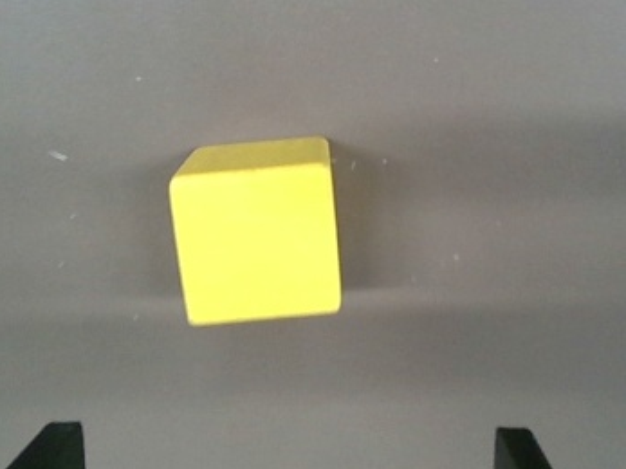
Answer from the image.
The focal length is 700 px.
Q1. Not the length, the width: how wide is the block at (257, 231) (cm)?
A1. about 5.1 cm

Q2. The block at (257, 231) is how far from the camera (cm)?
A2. about 21.7 cm

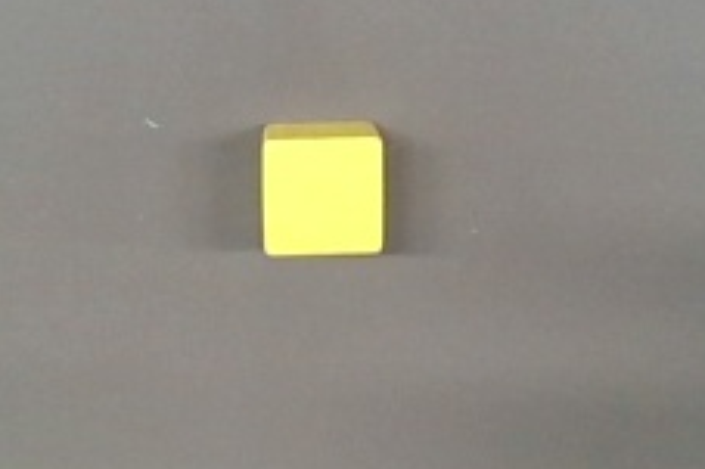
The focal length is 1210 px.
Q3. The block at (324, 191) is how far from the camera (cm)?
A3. about 49.8 cm

